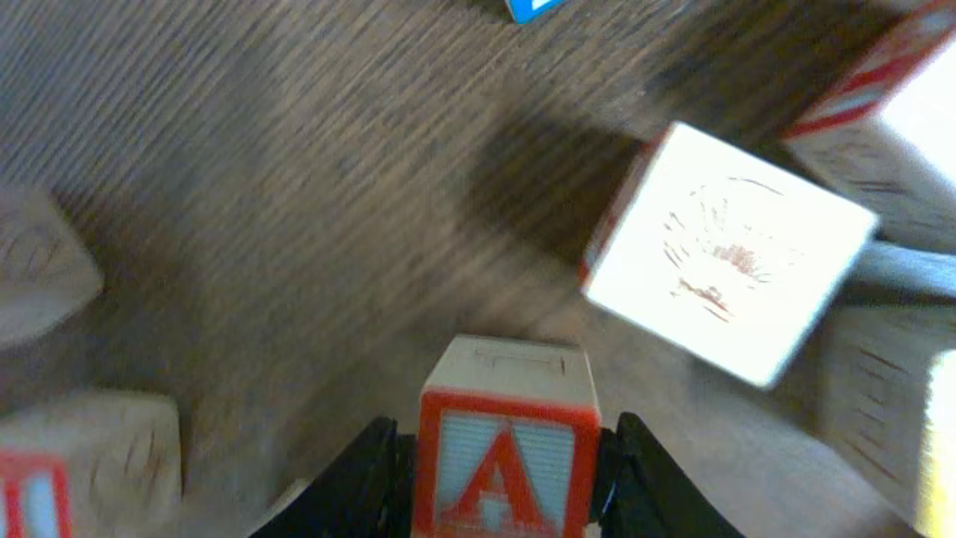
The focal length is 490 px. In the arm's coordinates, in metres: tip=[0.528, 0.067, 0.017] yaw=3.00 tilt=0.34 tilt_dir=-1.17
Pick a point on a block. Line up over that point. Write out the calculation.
Block: pixel (510, 425)
Spot straight below the gripper: (472, 445)
Offset right in the image ≈ 0.010 m
Offset up in the image ≈ 0.019 m
Image right, in the arm's axes = (cos(yaw), sin(yaw)) = (cos(3.00), sin(3.00)) = (-0.990, 0.141)
Image up, in the arm's axes = (-sin(yaw), cos(yaw)) = (-0.141, -0.990)
Move = offset right × image right + offset up × image up = 0.010 × (-0.990, 0.141) + 0.019 × (-0.141, -0.990) = (-0.013, -0.017) m
Goal = tip + move = (0.528, 0.067) + (-0.013, -0.017) = (0.515, 0.050) m
Length of the move = √((-0.013)² + (-0.017)²) = 0.021 m
Lined up before moving (within 0.02 m)? 0.021 ≥ 0.02, so no
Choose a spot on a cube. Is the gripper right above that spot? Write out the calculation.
Cube: pixel (871, 139)
Spot straight below the gripper: (472, 445)
Offset right in the image ≈ 0.060 m
Offset up in the image ≈ 0.057 m
Image right, in the arm's axes = (cos(yaw), sin(yaw)) = (cos(3.00), sin(3.00)) = (-0.990, 0.141)
Image up, in the arm's axes = (-sin(yaw), cos(yaw)) = (-0.141, -0.990)
Move = offset right × image right + offset up × image up = 0.060 × (-0.990, 0.141) + 0.057 × (-0.141, -0.990) = (-0.067, -0.048) m
Goal = tip + move = (0.528, 0.067) + (-0.067, -0.048) = (0.461, 0.019) m
Length of the move = √((-0.067)² + (-0.048)²) = 0.082 m
Lined up (within 0.02 m)? 0.082 ≥ 0.02, so no
